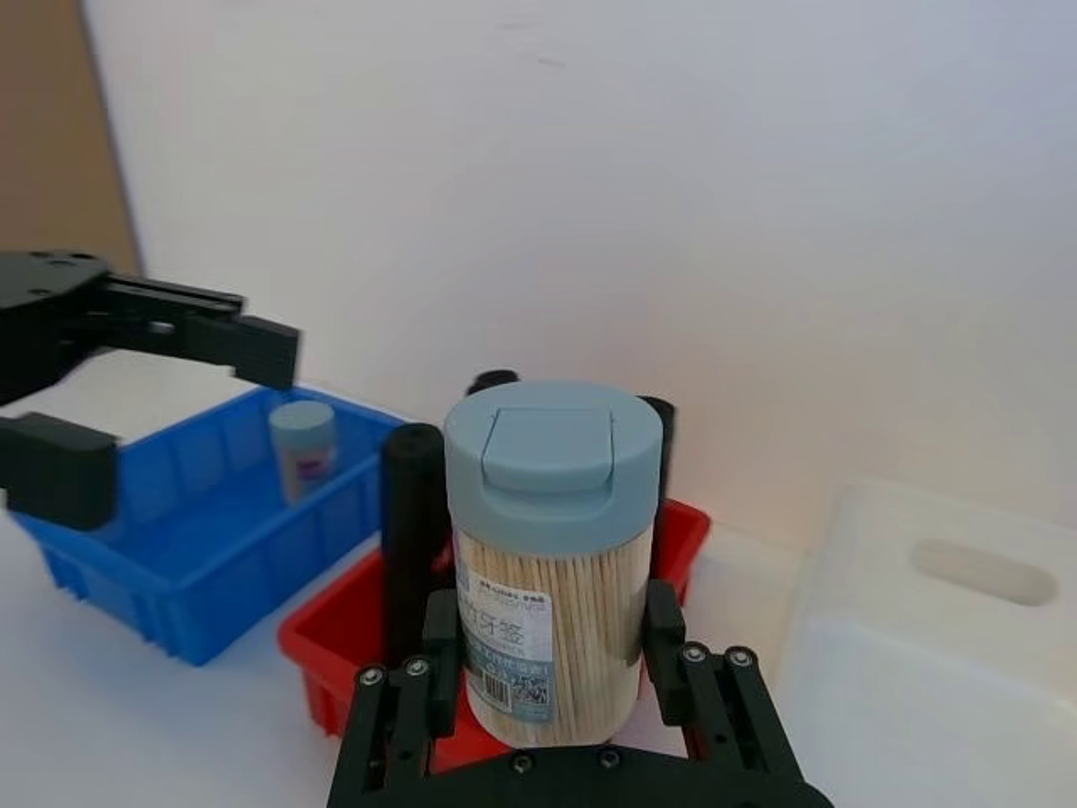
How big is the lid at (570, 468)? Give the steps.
Actual size ~ 4.3 cm
Opposite edges: (446, 468), (658, 468)
Size in pixels = 658 - 446 = 212 px
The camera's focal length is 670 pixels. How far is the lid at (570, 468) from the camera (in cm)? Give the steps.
Distance from the camera = focal length * actual size / size in pixels = 670 * 4.3 / 212 = 13.6 cm
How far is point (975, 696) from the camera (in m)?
0.412
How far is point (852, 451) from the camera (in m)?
0.491
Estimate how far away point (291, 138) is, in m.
0.652
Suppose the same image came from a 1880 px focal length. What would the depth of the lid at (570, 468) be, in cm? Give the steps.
Distance from the camera = focal length * actual size / size in pixels = 1880 * 4.3 / 212 = 38.1 cm
